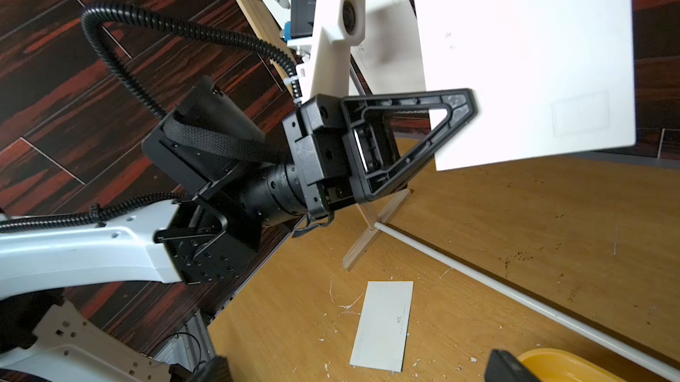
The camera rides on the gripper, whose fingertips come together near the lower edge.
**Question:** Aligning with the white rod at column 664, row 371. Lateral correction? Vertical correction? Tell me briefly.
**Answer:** It needs 31.7 centimetres right and 18.3 centimetres down.

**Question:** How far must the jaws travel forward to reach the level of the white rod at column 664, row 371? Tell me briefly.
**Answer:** Still 13.1 centimetres.

